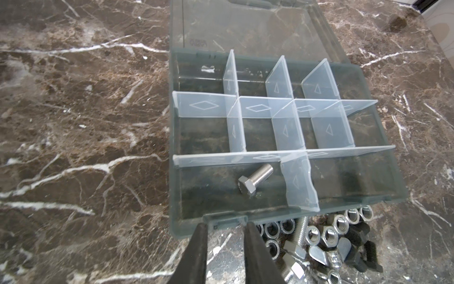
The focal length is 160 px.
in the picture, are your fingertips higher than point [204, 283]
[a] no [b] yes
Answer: [b]
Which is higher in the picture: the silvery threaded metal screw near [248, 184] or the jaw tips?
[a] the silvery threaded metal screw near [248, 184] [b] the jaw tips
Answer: [a]
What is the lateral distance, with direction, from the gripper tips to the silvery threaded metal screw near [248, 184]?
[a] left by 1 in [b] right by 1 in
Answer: [b]
